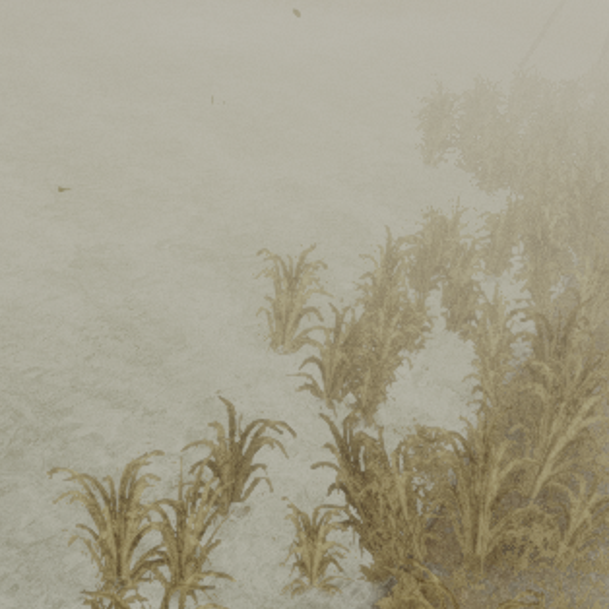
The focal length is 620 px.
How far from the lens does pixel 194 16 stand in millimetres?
28016

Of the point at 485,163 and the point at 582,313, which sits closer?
the point at 582,313

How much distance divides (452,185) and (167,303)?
9.05 meters

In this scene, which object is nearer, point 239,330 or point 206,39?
point 239,330

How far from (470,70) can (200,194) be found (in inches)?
791

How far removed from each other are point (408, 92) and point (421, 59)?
681 centimetres

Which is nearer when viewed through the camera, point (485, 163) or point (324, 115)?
point (485, 163)

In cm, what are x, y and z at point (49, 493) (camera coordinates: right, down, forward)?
(-264, 198, 703)

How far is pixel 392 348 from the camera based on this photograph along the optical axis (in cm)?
789

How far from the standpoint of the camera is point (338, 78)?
2348 cm

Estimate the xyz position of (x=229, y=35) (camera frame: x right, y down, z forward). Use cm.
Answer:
(-299, -1127, 2619)

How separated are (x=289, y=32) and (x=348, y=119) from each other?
11.9 metres

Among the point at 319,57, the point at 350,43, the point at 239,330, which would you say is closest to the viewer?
the point at 239,330

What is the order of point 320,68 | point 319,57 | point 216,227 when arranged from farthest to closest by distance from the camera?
point 319,57
point 320,68
point 216,227

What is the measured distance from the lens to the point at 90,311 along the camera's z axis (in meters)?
9.78

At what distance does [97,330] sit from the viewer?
371 inches

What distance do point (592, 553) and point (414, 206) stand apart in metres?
9.71

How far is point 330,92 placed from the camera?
2177 centimetres

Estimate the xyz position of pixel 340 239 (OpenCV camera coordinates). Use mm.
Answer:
(797, -1361, 12779)

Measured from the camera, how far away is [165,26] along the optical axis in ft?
83.9

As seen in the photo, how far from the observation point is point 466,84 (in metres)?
26.1

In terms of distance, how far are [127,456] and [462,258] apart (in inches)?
227

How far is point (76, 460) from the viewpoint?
743 centimetres
